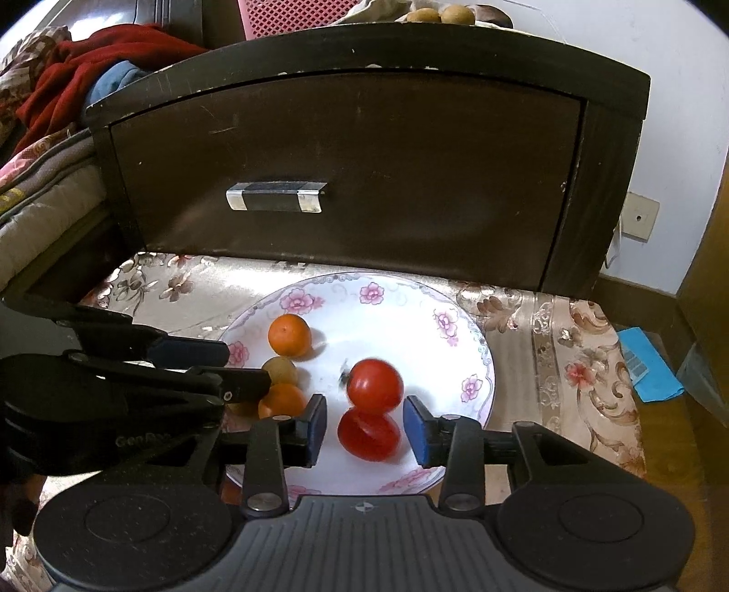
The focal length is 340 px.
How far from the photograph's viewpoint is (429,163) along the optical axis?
0.722 feet

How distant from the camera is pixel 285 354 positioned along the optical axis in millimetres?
230

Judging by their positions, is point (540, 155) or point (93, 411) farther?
point (540, 155)

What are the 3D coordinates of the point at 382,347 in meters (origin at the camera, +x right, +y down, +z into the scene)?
(0.011, 0.019, 0.242)

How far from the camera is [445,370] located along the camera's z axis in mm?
216

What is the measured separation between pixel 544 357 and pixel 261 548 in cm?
23.9

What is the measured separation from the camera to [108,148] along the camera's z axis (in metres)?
0.273

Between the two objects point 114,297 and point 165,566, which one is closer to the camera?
point 165,566

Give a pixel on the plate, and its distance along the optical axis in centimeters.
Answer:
(483, 351), 19.8 centimeters

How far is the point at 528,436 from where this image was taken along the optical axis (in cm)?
7.9

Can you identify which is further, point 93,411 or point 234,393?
point 234,393

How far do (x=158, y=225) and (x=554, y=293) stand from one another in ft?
1.386

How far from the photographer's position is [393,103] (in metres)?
0.196

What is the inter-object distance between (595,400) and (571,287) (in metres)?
0.099

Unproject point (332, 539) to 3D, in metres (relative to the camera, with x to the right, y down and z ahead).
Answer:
(-0.006, 0.036, 0.047)

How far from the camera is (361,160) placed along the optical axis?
0.765 feet

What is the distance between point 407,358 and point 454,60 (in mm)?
207

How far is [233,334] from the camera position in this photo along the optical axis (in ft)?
0.758
